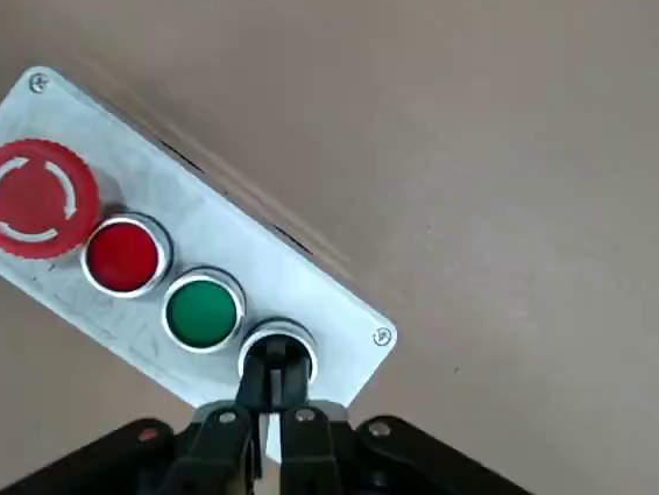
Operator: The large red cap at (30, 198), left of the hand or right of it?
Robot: Left
